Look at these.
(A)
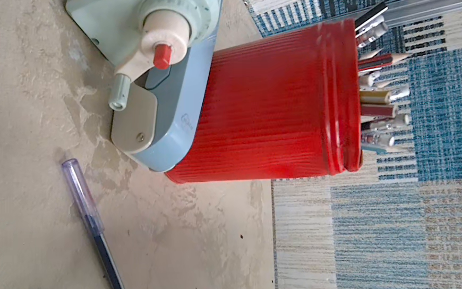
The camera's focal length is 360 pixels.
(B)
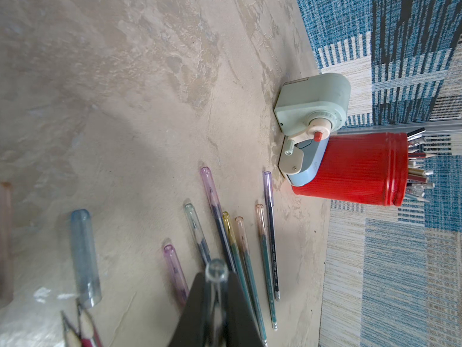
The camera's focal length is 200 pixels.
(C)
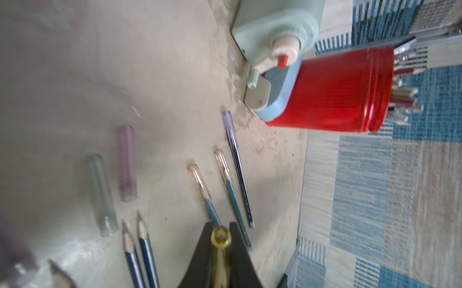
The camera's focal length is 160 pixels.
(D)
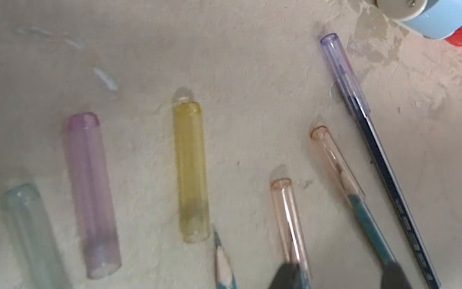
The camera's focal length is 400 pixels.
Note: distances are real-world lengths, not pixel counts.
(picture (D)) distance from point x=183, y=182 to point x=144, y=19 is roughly 0.057 m
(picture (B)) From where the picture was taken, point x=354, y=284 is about 0.680 m away.
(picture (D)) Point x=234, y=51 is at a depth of 0.168 m.
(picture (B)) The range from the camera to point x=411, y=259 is 0.630 m.
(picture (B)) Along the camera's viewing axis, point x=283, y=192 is 0.338 m out.
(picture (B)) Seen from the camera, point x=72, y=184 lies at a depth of 0.098 m.
